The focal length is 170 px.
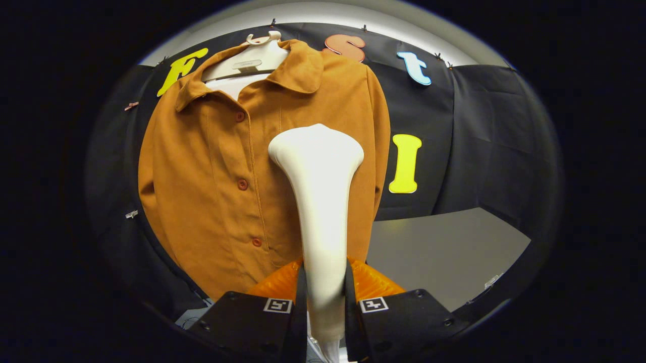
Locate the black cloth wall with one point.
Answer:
[484,136]

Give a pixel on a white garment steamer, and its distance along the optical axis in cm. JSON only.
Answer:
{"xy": [318, 201], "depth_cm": 12.5}

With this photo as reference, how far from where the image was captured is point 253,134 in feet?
0.582

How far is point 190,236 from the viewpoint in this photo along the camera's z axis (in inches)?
7.45

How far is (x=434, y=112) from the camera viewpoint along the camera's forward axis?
63.0 centimetres

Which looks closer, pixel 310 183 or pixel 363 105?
pixel 310 183

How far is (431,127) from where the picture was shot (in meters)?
0.659

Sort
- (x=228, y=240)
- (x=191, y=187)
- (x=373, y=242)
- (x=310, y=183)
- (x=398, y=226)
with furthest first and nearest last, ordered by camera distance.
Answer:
(x=398, y=226) > (x=373, y=242) > (x=228, y=240) > (x=191, y=187) > (x=310, y=183)

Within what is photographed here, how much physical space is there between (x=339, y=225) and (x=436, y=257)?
24.8cm

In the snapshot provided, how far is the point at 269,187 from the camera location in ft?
0.649

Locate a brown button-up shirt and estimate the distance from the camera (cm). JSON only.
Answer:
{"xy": [212, 166], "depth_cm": 17.8}

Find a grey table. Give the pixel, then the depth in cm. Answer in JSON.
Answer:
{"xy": [444, 252], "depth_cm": 23.9}

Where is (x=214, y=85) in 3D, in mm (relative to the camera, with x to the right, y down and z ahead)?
(-162, -171, 148)

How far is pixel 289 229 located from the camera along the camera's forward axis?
0.213 metres

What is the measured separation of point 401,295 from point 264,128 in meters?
0.221

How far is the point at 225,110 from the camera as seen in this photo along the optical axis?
0.507 feet

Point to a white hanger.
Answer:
[252, 59]

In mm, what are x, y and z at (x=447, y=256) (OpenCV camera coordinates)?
(229, 149, 226)

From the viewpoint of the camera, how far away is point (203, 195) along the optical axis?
0.185 meters

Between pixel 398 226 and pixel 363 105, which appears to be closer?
pixel 363 105

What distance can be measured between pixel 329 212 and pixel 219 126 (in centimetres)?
17.9

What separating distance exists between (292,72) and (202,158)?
6.81 inches
